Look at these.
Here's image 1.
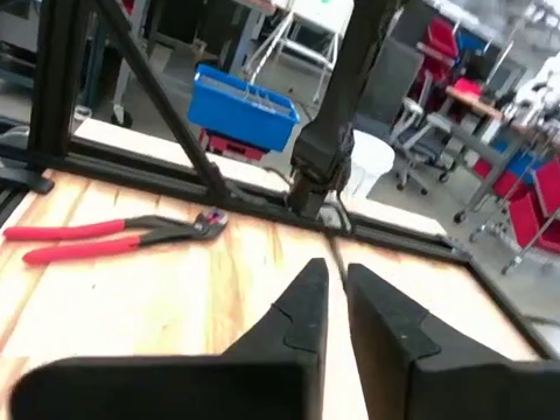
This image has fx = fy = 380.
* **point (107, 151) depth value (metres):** 0.541
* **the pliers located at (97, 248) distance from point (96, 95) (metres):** 2.234
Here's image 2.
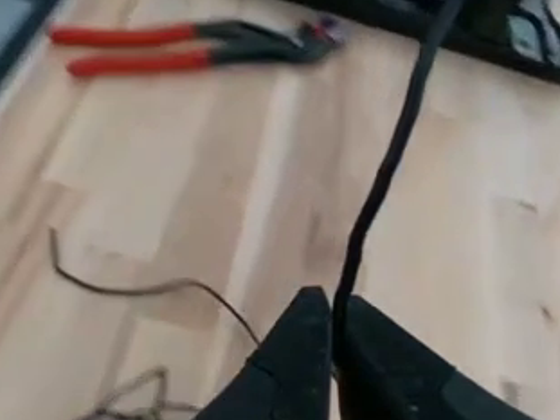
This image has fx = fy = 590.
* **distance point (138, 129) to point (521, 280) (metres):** 0.289
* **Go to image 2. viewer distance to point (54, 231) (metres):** 0.346
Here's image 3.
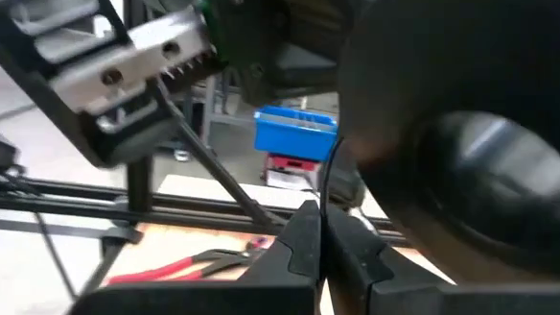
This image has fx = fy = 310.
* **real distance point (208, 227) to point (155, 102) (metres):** 0.482
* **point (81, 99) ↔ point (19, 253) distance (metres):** 1.750
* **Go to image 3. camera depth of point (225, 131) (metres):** 3.126
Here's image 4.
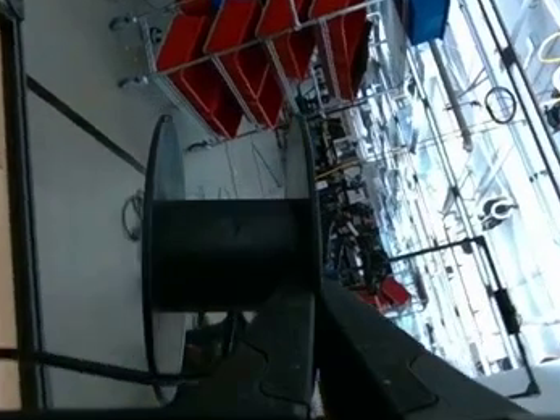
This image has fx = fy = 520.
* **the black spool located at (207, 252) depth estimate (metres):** 0.117
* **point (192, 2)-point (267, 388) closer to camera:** point (267, 388)
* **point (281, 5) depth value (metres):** 3.031
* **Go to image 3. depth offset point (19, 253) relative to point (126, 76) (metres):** 1.294
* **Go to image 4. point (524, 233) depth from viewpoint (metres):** 3.976
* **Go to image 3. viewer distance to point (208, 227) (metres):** 0.566
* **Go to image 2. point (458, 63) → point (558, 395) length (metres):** 0.316
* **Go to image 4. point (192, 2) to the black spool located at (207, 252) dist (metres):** 3.496
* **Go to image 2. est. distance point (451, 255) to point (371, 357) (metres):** 0.346
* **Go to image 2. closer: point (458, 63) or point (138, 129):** point (138, 129)
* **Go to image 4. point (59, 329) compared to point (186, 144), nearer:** point (59, 329)
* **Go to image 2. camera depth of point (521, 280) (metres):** 0.408
